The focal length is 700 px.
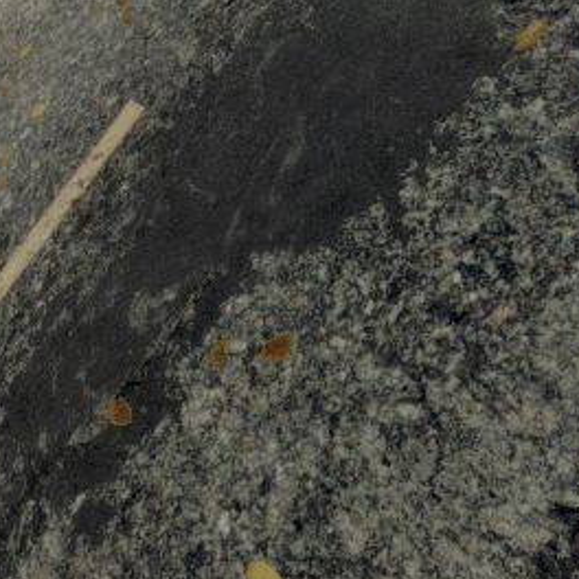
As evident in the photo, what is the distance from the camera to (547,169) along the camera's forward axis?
2.90 m

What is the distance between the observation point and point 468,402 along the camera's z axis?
2.75 meters

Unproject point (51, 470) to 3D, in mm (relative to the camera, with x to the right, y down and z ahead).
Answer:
(-1138, 830, 3413)

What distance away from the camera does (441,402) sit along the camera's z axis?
110 inches

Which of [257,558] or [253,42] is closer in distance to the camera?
[257,558]

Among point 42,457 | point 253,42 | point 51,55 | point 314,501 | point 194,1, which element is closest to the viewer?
point 314,501

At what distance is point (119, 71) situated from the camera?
4.37m

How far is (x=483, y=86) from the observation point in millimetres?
3128

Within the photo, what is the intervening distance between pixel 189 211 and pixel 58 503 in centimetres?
149

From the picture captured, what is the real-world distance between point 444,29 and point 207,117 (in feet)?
4.28

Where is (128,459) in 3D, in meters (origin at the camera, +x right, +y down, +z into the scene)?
(-0.73, 0.72, 3.25)

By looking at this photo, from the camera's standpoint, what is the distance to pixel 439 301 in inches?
114

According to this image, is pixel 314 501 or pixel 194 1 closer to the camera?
pixel 314 501

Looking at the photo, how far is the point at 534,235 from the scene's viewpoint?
2.84 m

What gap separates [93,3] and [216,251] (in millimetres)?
2705

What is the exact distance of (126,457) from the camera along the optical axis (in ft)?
10.7

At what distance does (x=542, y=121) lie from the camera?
2968 millimetres

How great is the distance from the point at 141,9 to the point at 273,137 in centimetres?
179

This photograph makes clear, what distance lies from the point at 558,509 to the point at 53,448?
83.7 inches

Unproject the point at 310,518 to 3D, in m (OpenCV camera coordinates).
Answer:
(0.04, 0.79, 2.84)

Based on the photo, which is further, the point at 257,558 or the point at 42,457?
the point at 42,457

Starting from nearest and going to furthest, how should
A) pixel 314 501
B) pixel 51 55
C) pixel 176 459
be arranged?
1. pixel 314 501
2. pixel 176 459
3. pixel 51 55

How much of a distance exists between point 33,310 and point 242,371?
4.68ft
